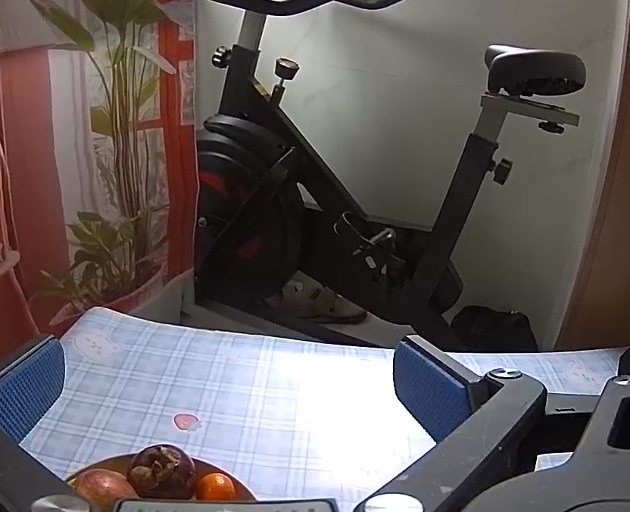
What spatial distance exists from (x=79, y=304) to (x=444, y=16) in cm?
106.7

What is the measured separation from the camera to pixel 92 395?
0.57 metres

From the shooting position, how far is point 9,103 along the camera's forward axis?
0.82m

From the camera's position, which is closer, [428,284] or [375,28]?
[428,284]

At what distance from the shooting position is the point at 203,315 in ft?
4.80

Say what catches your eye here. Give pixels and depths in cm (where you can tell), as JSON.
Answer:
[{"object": "exercise bike", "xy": [321, 174], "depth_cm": 127.8}, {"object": "small orange", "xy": [214, 487], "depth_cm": 44.3}, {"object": "reddish fruit", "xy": [104, 487]}, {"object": "dark mangosteen", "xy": [161, 469], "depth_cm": 43.1}]

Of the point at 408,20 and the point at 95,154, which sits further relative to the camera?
the point at 408,20

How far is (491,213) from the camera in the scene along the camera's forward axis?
4.692ft

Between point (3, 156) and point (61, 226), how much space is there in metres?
0.20

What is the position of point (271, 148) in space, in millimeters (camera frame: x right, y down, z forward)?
(-99, -249, 1299)

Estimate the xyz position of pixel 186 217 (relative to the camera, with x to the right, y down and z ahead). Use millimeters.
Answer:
(-299, -88, 1305)

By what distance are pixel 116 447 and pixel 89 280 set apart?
2.143 feet

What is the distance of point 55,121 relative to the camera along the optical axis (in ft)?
3.01

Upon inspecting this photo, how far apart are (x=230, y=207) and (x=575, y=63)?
87.9cm

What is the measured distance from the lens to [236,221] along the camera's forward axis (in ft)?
4.57

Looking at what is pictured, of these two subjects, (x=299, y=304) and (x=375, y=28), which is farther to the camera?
(x=299, y=304)

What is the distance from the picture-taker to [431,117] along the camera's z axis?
4.618 feet

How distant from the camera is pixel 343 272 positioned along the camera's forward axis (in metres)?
1.36
